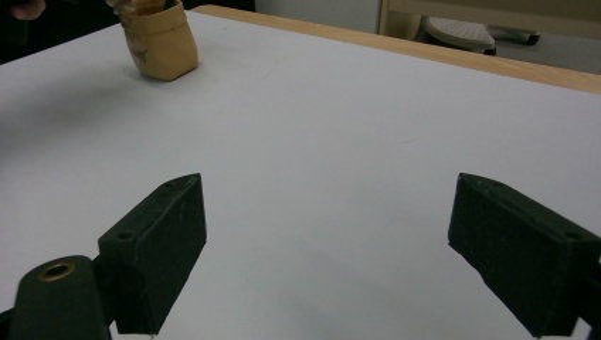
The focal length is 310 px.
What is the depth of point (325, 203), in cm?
22.4
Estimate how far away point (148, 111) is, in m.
0.330
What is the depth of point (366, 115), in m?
0.300
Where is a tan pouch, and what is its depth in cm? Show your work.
Pixel: (162, 46)
Opposite edges: (130, 52), (192, 35)
Size in pixels = √((192 − 130)² + (52 − 35)²) = 64 px
True size ≈ 7.4 cm
Distance from the camera = focal length × true size / size in pixels = 310 × 7.4 / 64 = 35.8 cm
